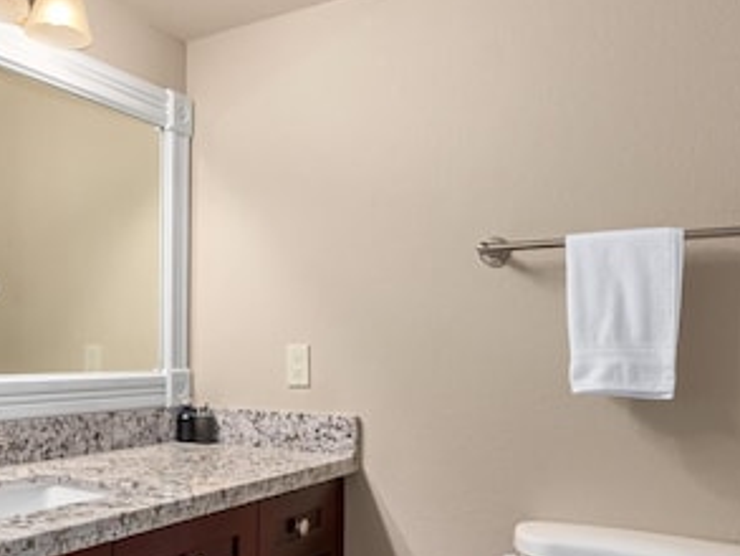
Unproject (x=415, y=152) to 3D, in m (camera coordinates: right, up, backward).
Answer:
(0.10, 0.30, -1.97)

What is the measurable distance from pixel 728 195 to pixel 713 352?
312 mm

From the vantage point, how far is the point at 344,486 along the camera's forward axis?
1958mm

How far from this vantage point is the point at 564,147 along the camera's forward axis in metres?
1.83

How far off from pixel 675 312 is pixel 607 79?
54 cm

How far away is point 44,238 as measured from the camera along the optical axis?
1872 mm

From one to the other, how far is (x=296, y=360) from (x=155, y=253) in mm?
529

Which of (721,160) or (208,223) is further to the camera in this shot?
(208,223)

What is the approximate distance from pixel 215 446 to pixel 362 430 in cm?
42

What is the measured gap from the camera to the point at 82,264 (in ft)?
6.46

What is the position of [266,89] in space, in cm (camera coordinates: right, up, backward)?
(-30, 52, -217)

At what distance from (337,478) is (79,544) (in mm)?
919

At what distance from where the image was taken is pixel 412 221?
6.42ft

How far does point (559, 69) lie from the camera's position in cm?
186

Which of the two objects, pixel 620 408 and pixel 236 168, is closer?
pixel 620 408

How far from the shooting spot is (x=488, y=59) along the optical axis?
1929 mm

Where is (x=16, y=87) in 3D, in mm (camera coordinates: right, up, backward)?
(-856, 462, -1774)

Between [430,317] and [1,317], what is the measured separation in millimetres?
1037

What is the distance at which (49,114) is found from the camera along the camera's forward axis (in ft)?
6.14

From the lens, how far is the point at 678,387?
1682 millimetres
